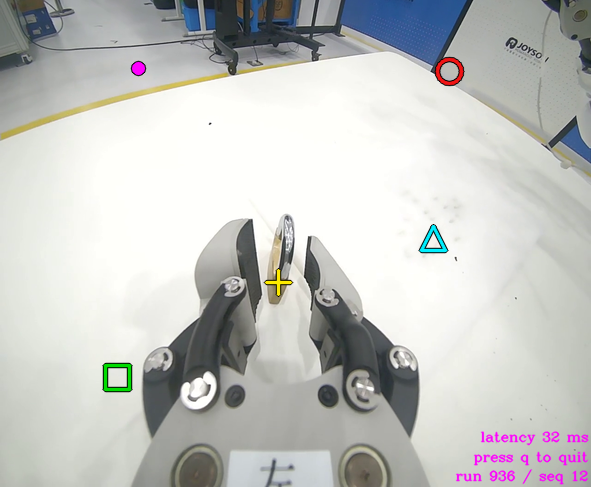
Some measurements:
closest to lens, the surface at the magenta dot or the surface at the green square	the surface at the green square
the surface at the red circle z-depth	232 cm
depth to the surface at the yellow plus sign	13 cm
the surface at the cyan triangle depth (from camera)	21 cm
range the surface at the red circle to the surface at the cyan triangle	333 cm
